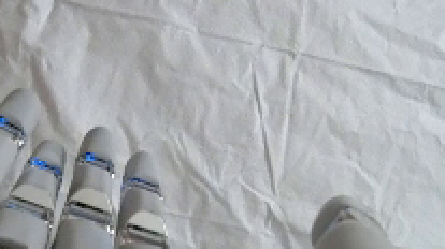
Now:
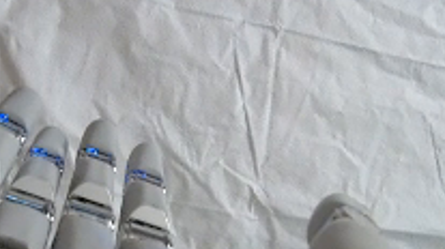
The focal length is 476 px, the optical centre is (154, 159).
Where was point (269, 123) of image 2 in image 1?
[286, 142]
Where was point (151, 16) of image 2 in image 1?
[174, 39]
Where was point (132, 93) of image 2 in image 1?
[155, 112]
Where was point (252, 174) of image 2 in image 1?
[269, 192]
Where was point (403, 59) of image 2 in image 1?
[417, 82]
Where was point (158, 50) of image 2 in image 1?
[180, 71]
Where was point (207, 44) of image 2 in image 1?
[227, 66]
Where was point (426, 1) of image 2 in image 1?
[440, 27]
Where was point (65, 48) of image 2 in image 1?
[93, 68]
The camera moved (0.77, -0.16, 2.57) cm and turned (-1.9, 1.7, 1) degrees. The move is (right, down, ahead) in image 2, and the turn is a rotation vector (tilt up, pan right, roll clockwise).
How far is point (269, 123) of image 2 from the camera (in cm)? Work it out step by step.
In image 1: (286, 142)
Lens distortion: small
With the camera's turn undone = (286, 142) rotated by (1.9, -1.7, -1) degrees = (271, 124)
Disparity in x = 271 − 269 = 2 px, too small to triangulate
Depth ≈ 55.7 cm
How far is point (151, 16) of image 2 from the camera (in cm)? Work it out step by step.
In image 1: (174, 39)
Lens distortion: small, but non-square pixels can throw off triangulation
Depth ≈ 53.4 cm
